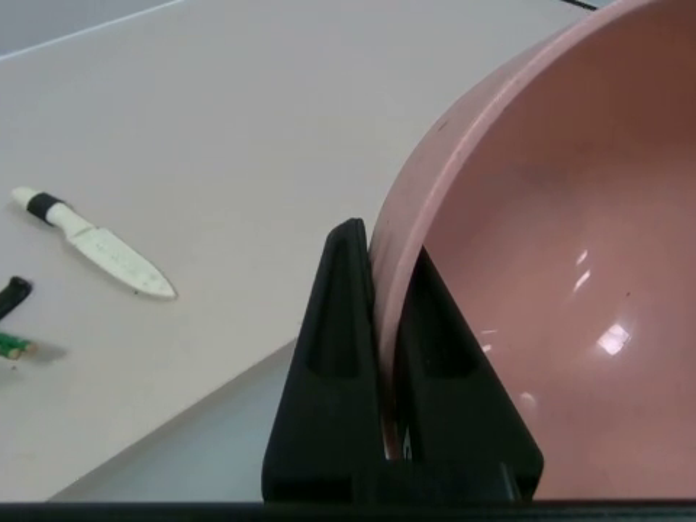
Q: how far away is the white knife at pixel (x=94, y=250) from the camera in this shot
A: The depth of the white knife at pixel (x=94, y=250) is 36.1 centimeters.
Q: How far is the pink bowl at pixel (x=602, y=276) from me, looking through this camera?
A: The camera is separated from the pink bowl at pixel (x=602, y=276) by 15.8 centimeters.
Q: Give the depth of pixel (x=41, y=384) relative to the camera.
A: The range from the camera to pixel (x=41, y=384) is 29.7 centimeters.
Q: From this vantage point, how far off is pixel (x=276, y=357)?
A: Seen from the camera, pixel (x=276, y=357) lies at a depth of 31.0 centimeters.
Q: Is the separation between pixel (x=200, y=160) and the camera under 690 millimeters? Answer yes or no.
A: Yes
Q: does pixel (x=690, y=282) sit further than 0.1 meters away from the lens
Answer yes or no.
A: Yes
